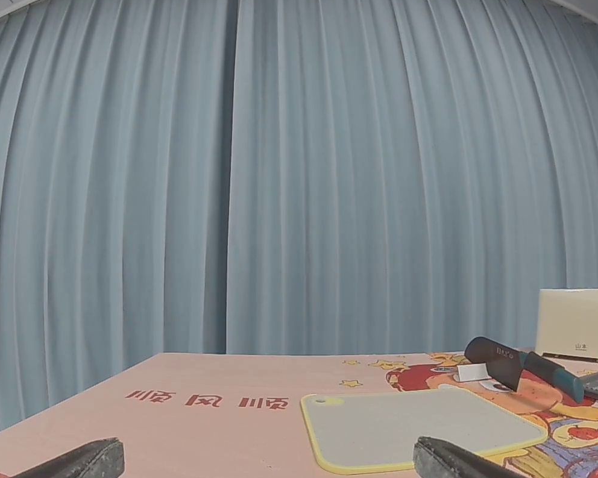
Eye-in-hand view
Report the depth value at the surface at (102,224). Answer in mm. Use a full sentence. The surface at (102,224) lies at roughly 1153 mm from the camera.
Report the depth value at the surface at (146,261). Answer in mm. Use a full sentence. The surface at (146,261) lies at roughly 1131 mm from the camera.
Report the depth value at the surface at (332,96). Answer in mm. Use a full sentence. The surface at (332,96) lies at roughly 1285 mm from the camera.
